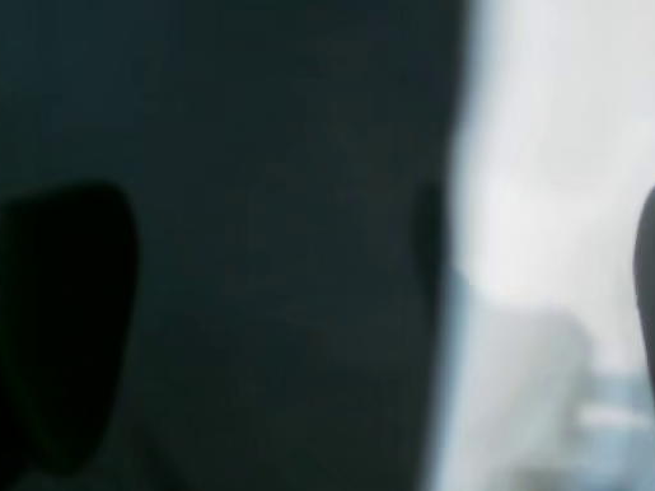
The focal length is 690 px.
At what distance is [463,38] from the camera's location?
0.173 meters

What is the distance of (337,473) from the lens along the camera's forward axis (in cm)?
22.3

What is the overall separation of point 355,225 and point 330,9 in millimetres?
60

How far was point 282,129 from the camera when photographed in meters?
0.206

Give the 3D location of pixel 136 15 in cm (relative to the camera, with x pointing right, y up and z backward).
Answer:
(-5.9, 7.2, -22.6)

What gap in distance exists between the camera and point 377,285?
200mm

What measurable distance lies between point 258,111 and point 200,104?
0.86 inches

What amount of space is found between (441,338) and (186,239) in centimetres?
9.2

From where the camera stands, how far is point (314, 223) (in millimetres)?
206

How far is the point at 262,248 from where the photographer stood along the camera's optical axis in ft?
0.714

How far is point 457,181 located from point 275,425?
105 mm

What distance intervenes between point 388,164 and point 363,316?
0.150 ft

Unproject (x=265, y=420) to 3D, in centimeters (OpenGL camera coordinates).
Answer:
(-2.0, -5.8, -23.2)

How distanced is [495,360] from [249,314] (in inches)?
3.21

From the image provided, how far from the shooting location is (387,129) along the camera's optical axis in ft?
0.619

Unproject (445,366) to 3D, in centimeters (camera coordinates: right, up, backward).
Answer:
(3.4, -3.5, -19.5)

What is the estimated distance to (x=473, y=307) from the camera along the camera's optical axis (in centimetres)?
18.6

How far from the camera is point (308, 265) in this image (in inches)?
8.27
